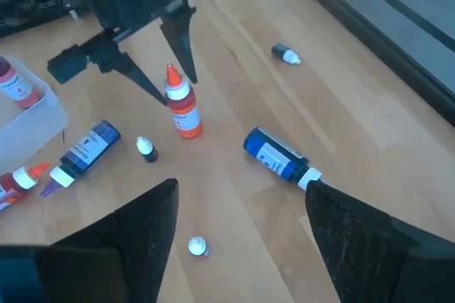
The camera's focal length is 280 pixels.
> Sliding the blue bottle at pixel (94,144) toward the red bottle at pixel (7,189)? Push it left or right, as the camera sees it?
Left
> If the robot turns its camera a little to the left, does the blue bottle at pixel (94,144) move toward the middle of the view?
Yes
